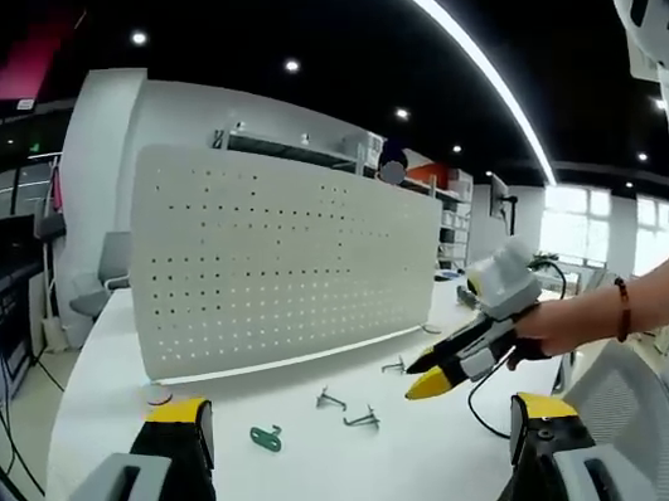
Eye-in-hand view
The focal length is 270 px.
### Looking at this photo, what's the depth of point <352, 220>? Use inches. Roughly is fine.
About 21 inches.

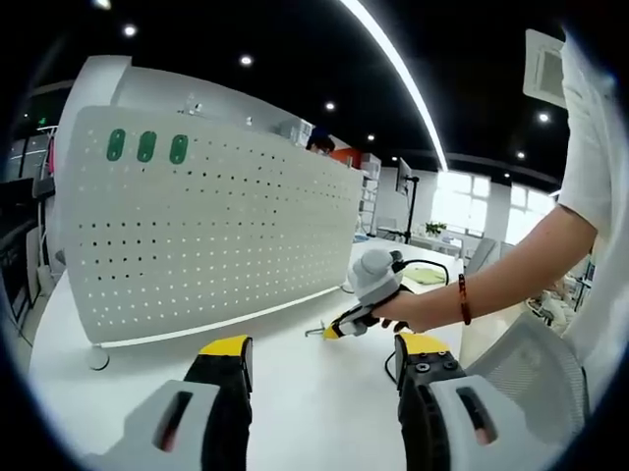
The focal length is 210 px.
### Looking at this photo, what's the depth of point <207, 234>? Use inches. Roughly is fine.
About 12 inches.

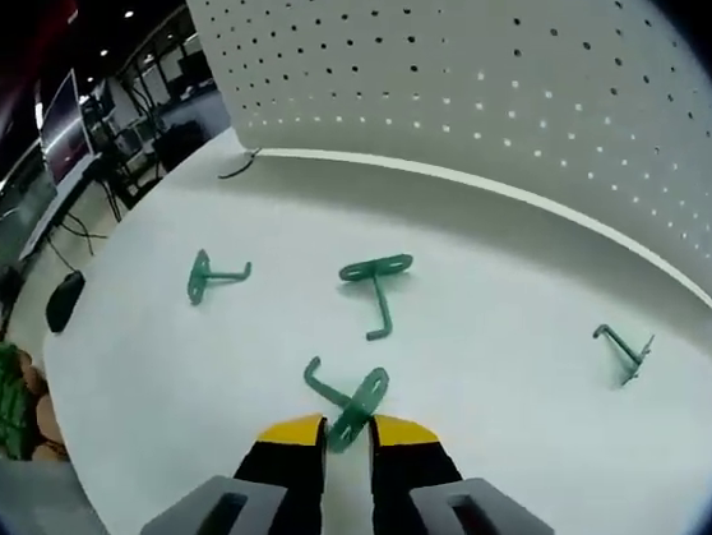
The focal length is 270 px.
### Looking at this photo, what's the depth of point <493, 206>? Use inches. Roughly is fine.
About 8 inches.

